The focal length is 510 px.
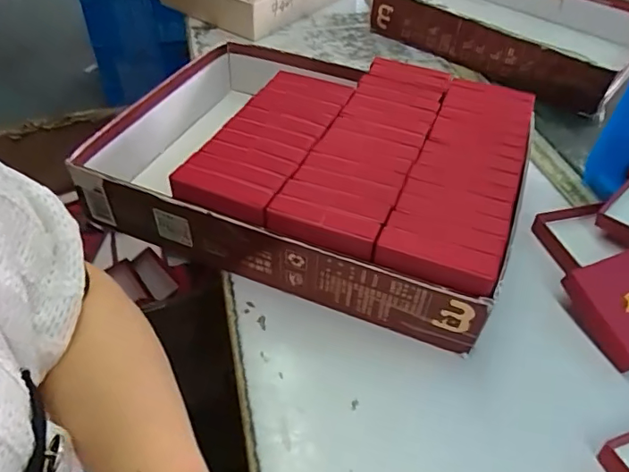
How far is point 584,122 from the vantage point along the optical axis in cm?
69.6

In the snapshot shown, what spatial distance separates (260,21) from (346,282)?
636mm

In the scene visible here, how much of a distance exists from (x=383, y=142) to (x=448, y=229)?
0.412ft

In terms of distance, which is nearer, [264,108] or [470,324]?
[470,324]

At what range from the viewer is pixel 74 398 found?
0.260 m

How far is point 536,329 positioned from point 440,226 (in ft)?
0.456

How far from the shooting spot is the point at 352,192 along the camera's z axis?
16.94 inches

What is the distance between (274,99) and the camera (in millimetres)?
532

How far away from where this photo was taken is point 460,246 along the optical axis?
0.386 meters

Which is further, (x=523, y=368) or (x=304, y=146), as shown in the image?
(x=304, y=146)

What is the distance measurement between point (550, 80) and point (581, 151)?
0.133 m

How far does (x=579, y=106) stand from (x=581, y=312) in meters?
0.389

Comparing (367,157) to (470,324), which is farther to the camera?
(367,157)

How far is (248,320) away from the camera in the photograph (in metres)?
0.447

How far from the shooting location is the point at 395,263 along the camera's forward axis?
0.388m

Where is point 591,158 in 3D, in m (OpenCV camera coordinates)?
(0.329, -0.092, 0.598)

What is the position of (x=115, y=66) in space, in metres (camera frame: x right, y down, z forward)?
(-0.814, -0.693, 2.086)

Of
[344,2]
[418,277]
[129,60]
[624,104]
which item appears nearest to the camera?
[418,277]

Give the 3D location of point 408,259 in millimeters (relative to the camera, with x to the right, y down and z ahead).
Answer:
(72, 18, 384)

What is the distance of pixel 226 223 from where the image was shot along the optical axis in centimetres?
43.0

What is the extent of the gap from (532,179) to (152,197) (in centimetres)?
43.1

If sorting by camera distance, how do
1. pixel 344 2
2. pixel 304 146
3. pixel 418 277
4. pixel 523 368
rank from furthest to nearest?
pixel 344 2, pixel 304 146, pixel 523 368, pixel 418 277

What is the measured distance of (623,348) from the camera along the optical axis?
0.414 meters
